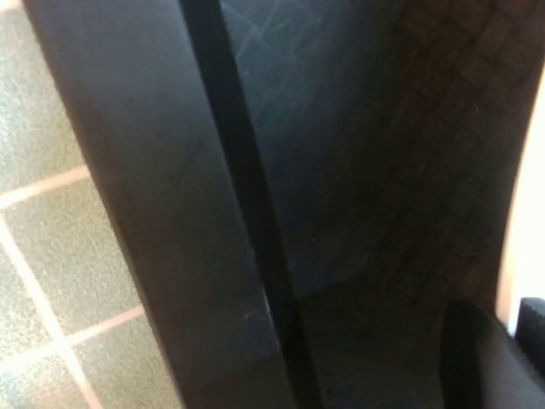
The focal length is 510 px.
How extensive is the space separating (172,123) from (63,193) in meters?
0.041

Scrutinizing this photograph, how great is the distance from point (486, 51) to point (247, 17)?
62 mm

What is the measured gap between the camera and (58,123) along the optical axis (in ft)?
0.379

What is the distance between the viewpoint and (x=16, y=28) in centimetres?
10.8

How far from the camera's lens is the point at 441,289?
0.147 metres

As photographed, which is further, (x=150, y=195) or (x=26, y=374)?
(x=26, y=374)

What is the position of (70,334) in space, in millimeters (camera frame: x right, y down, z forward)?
(-50, 32, 131)

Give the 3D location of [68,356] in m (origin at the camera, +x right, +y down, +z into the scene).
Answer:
(-0.051, 0.038, 0.132)

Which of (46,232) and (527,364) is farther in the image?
(46,232)

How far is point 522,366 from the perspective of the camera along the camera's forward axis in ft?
0.291

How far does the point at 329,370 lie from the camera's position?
0.474 feet

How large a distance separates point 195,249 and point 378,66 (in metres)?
0.062

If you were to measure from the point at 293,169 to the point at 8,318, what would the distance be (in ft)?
0.253

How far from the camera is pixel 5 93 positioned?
11.1 centimetres

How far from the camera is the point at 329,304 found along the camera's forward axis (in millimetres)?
138

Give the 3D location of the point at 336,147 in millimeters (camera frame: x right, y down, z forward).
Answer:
(16, -14, 126)

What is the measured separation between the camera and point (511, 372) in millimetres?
84

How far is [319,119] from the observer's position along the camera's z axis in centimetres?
12.3

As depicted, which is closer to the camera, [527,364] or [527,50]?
[527,364]

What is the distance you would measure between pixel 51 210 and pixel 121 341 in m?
0.039

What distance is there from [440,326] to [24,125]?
0.398 feet
